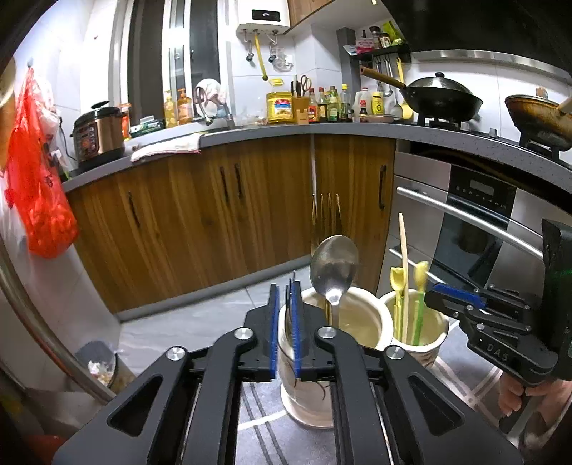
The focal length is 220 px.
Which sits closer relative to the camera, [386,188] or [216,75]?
[386,188]

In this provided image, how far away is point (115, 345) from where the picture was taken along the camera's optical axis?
2.453 feet

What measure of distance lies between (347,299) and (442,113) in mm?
841

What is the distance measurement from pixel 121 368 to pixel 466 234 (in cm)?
106.4

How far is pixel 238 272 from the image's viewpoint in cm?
110.1

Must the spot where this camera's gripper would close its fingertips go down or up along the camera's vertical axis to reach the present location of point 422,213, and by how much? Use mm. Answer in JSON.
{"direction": "up", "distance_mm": 103}

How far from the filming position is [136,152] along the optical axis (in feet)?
2.112

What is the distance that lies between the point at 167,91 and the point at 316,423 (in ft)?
5.618

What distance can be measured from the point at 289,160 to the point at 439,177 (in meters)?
0.670

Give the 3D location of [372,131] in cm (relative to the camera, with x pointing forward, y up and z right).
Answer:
(60.9, 33.4, 27.5)

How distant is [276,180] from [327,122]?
20.87 inches

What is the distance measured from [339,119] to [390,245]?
2.854 feet

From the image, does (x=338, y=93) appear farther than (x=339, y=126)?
Yes

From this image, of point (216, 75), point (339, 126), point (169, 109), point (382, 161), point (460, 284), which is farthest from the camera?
point (216, 75)

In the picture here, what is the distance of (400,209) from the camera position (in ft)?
2.096

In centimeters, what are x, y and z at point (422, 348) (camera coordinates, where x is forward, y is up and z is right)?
(14.5, -9.6, 11.6)

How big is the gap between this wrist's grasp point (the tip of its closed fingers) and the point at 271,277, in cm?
111.5

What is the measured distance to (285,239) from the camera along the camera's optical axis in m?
1.145

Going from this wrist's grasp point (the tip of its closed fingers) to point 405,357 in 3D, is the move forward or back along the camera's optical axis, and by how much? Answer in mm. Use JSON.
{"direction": "back", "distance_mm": 69}

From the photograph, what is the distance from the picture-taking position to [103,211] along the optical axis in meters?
0.672

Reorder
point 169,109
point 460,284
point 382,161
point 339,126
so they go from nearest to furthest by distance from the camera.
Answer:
point 460,284 < point 382,161 < point 339,126 < point 169,109

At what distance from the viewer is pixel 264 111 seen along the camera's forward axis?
126.4cm

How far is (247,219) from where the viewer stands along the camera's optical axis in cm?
100.0

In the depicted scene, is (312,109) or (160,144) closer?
(160,144)

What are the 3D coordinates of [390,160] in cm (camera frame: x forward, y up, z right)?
(61.5, 24.0, 32.8)

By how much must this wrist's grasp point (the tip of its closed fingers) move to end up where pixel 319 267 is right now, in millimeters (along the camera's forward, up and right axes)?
(25, 13, 23)

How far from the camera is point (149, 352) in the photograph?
2.534 ft
